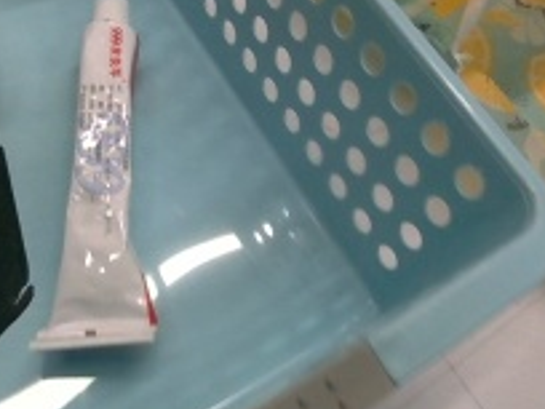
Point column 94, row 265 farther than point column 4, row 290 by? (Unit: inches) Just the number.
3.7
The basket @ column 370, row 105 vs point column 511, row 196, which is nearer the lens?
point column 511, row 196
Which is farther from the spot the photo was taken from, point column 196, row 110 or the white tube @ column 105, row 172?
point column 196, row 110
I want to know how far point column 391, row 100 is from the camera. (Unit: inches) Just the number.
6.6
how far between the white tube @ column 105, row 172 and the basket @ column 370, row 105
(Unit: inches) Just the number.
3.3
what is distance between point column 196, row 110 and point column 217, row 145
(Unit: inches) Just the number.
0.7
In the actual world, point column 391, row 100 is how far from point column 4, row 290? (Unit: inches) Just the number.
4.7
